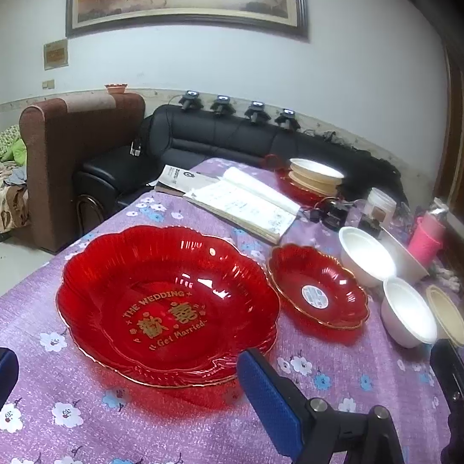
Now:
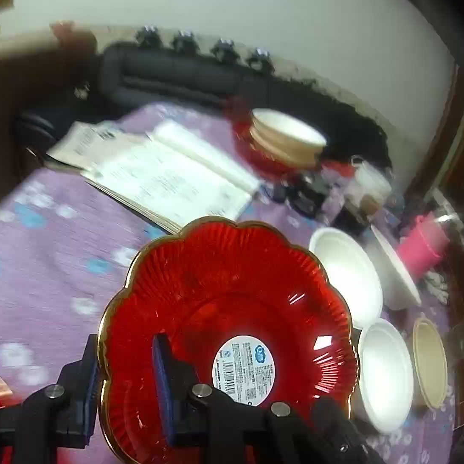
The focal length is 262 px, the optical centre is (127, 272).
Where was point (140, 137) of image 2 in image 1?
[211, 177]
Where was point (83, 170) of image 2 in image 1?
[182, 193]
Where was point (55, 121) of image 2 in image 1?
[115, 174]
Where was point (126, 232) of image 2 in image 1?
[222, 229]
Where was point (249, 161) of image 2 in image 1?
[290, 195]
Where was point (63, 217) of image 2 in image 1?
[176, 218]
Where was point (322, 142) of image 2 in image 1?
[341, 176]
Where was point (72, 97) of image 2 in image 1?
[127, 155]
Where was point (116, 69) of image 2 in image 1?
[165, 131]
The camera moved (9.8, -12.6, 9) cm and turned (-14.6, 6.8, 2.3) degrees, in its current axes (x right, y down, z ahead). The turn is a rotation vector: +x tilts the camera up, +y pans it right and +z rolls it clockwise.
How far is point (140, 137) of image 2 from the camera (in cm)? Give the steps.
Same point in image 1: (211, 177)
Lens distortion: too large to triangulate
Depth ≈ 40.2 cm
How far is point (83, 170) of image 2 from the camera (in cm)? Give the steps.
Same point in image 1: (182, 193)
Lens distortion: too large to triangulate
Depth ≈ 32.6 cm
